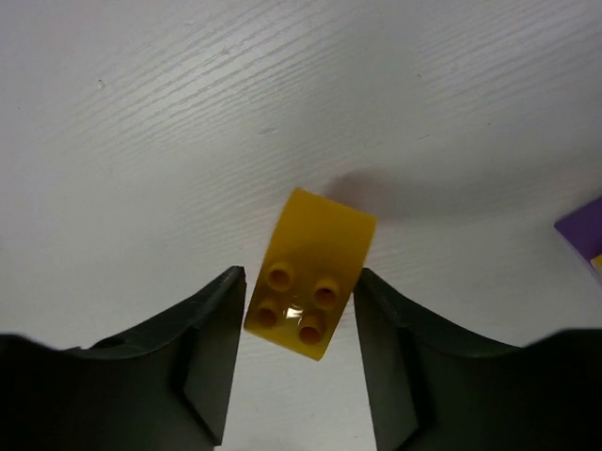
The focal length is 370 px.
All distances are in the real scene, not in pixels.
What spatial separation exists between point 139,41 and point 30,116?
7.7 cm

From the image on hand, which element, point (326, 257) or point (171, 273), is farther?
point (171, 273)

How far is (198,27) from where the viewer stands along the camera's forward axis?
156 millimetres

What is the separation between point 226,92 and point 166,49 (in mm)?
32

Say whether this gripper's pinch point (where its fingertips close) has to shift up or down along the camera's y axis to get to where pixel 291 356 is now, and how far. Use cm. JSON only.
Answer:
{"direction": "down", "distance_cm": 5.4}

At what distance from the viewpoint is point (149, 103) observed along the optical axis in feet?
0.568

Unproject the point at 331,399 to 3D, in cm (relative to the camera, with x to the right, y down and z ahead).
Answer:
(1.9, 10.1, 21.2)

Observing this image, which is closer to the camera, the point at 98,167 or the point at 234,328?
the point at 234,328

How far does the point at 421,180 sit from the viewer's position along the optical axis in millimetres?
158

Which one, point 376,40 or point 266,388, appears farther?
point 266,388

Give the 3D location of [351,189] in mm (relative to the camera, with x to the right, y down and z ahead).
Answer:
(24, -16, 167)

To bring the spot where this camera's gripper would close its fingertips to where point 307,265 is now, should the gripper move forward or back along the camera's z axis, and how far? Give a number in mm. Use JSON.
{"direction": "back", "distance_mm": 27}

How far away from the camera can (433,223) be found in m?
0.164

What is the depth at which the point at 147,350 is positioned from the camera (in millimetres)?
67

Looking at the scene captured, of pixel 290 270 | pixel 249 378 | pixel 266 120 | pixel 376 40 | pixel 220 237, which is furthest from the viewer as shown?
pixel 249 378

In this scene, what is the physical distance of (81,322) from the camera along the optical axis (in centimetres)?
23.5

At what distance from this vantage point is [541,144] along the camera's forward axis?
0.143 meters

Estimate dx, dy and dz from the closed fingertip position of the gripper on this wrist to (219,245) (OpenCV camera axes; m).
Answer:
(-0.040, -0.010, 0.043)

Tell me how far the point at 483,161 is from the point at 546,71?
3.7 cm

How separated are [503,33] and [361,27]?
5.2cm

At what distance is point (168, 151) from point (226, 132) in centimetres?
3.2

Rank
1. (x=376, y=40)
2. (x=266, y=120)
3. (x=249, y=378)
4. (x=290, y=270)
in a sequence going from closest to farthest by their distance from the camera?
(x=290, y=270), (x=376, y=40), (x=266, y=120), (x=249, y=378)

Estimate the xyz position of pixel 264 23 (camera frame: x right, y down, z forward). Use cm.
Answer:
(-1.3, -8.2, 15.0)

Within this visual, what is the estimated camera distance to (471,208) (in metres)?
0.158

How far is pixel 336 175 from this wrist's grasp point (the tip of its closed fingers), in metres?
0.049

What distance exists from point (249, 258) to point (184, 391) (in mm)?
116

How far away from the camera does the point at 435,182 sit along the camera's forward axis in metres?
0.158
